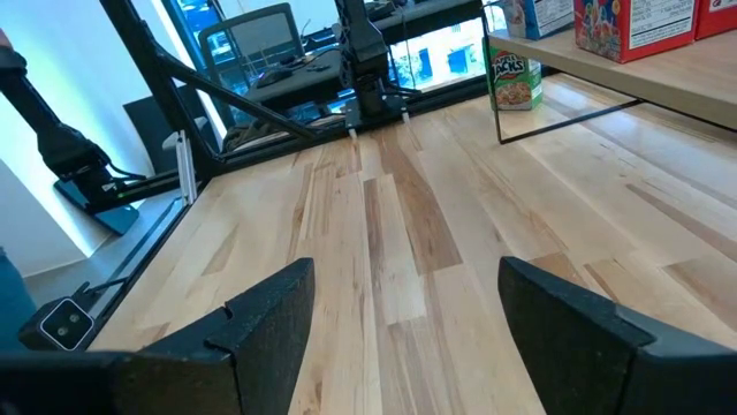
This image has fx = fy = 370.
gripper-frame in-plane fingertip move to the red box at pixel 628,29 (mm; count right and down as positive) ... (147, -79)
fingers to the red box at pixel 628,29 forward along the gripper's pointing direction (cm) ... 16.0
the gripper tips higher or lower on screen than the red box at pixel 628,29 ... lower
